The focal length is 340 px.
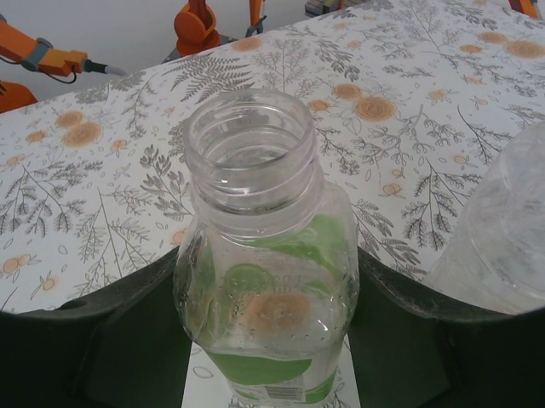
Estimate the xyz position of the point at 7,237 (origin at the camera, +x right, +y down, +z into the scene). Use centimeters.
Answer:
(-22.0, 2.9, 27.4)

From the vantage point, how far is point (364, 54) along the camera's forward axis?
402mm

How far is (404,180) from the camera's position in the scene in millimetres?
269

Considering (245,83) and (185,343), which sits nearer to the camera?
(185,343)

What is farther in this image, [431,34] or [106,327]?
[431,34]

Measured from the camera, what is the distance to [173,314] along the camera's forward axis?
10.4 centimetres

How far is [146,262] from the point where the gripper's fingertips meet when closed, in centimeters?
13.4

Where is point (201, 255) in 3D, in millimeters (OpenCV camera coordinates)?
(-22, 16, 101)

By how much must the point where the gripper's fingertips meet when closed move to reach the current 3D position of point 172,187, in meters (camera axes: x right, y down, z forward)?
(-0.087, -0.032, 0.141)

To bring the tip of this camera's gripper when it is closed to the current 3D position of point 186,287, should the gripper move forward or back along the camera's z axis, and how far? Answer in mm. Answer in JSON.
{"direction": "back", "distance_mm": 47}

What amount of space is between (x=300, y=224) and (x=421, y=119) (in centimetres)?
27.1

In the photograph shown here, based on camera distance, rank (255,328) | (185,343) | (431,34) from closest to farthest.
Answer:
(255,328), (185,343), (431,34)

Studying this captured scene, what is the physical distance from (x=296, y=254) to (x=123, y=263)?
193 mm

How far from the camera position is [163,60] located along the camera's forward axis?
507 mm

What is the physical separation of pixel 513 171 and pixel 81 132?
38.6 centimetres

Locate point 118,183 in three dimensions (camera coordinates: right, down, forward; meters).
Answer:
(-0.140, -0.018, 0.301)

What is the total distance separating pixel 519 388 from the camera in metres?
0.045

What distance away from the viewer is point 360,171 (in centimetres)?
28.0

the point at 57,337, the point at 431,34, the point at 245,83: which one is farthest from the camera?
the point at 431,34

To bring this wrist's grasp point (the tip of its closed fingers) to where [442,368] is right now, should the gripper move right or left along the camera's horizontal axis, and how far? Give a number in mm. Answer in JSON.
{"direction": "right", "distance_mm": 31}

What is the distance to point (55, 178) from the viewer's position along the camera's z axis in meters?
0.314

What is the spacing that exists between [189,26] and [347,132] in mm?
324

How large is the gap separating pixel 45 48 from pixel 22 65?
37mm

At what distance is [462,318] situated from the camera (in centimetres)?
6.3

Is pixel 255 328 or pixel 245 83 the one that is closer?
pixel 255 328

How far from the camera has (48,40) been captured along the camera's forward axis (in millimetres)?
428

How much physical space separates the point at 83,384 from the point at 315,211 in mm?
66
